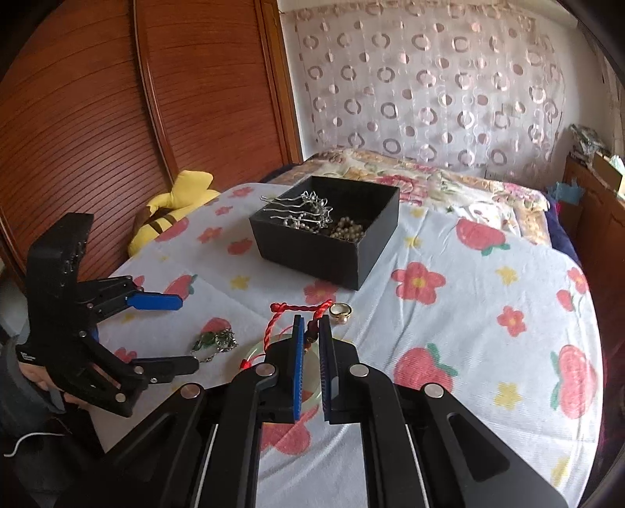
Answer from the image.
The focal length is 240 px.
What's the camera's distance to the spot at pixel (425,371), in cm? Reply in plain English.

The camera sees the spot at pixel (425,371) at a depth of 15.4 cm.

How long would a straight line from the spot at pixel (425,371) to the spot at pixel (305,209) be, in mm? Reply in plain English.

In the real scene, the spot at pixel (425,371) and the spot at pixel (305,209) are separated by 243 mm, point to point.

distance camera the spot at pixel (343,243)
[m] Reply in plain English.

From the viewpoint of this photo, the spot at pixel (343,243) is 0.195 m away.

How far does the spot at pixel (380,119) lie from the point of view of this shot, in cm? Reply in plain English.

In this image, the depth of the spot at pixel (380,119) is roughly 170.1 cm.

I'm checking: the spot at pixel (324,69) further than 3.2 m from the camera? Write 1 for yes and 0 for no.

0

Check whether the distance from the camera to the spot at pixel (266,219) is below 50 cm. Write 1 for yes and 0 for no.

1

